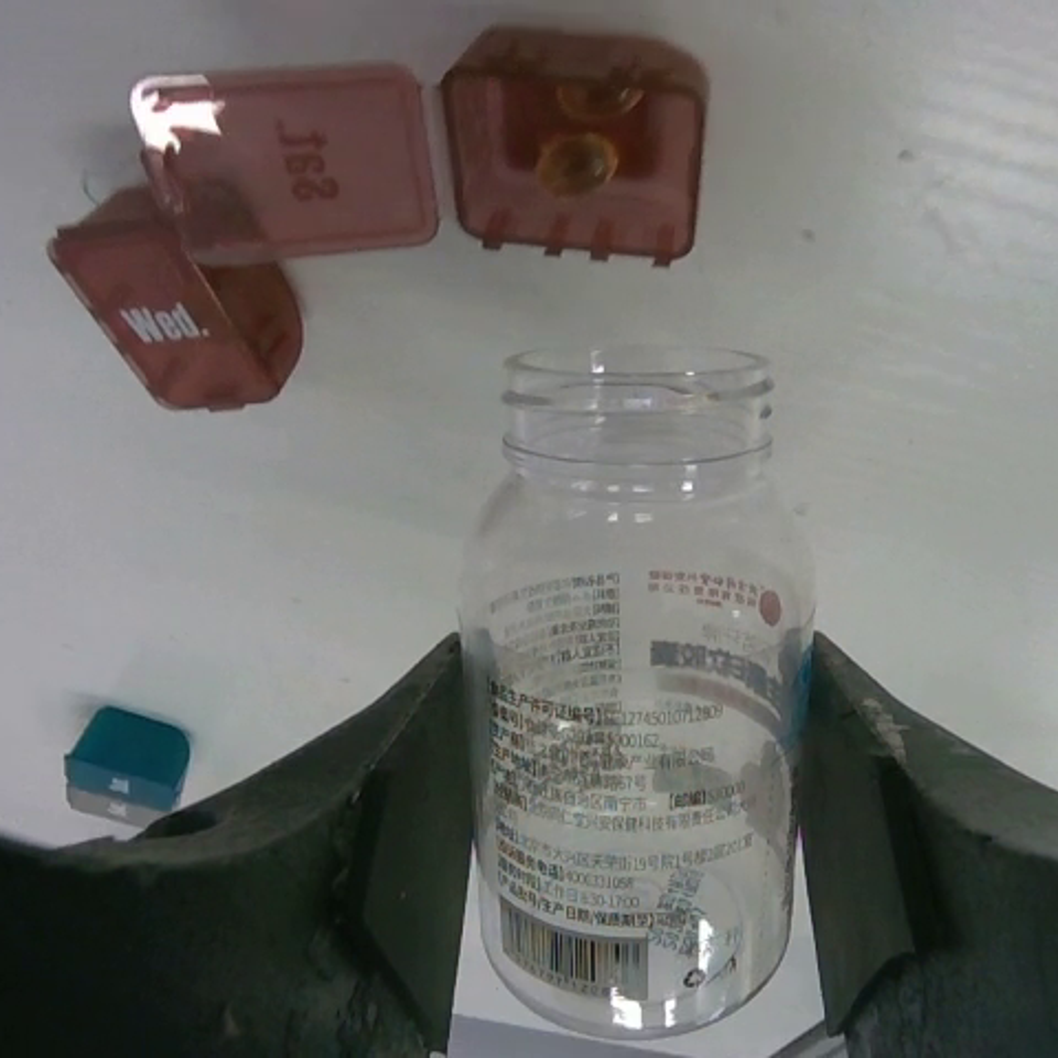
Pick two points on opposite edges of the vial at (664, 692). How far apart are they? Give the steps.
Actual span ≈ 4.5 cm
Edges: (468, 692), (805, 692)
Span in the image = 805 − 468 = 337 px
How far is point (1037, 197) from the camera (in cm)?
14.2
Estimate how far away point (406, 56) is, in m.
0.14
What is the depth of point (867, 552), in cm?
21.1
